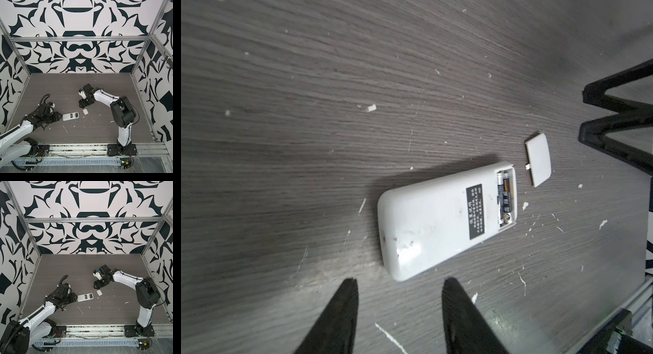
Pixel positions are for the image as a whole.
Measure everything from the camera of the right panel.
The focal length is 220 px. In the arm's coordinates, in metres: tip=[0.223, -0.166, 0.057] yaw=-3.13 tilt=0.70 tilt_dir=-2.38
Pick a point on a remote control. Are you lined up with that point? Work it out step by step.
Remote control: at (436, 224)
Where the gripper would land, going straight down: (353, 256)
Error right in the picture ≈ 0.051 m
Error up in the picture ≈ 0.015 m
Picture right, in the arm's axes = (cos(yaw), sin(yaw)) = (cos(-3.13), sin(-3.13)) = (-1.000, -0.012)
Picture up, in the arm's axes = (-sin(yaw), cos(yaw)) = (0.012, -1.000)
Move = error right · picture right + error up · picture up = 0.051 · (-1.000, -0.012) + 0.015 · (0.012, -1.000) = (-0.051, -0.016) m
New position = tip + move = (0.223, -0.166) + (-0.051, -0.016) = (0.172, -0.182) m
Distance to move = √((-0.051)² + (-0.016)²) = 0.053 m
Lined up (within 0.02 m)? 0.053 ≥ 0.02, so no
